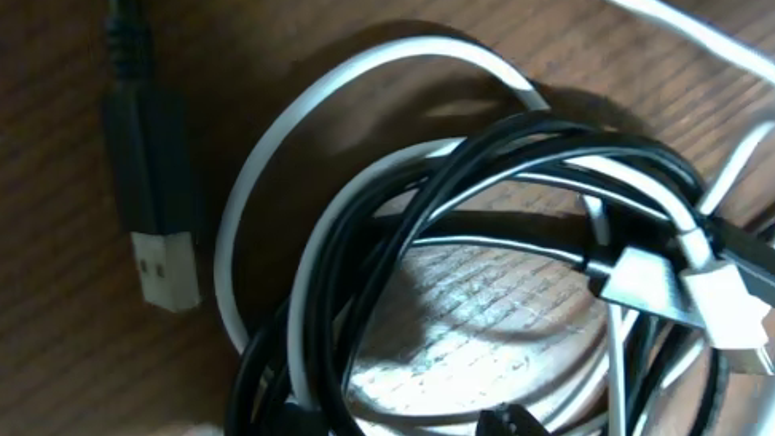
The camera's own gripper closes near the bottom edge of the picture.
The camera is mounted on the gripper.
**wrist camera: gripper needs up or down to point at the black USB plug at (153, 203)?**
up

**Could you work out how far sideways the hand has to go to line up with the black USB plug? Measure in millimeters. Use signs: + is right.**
-35

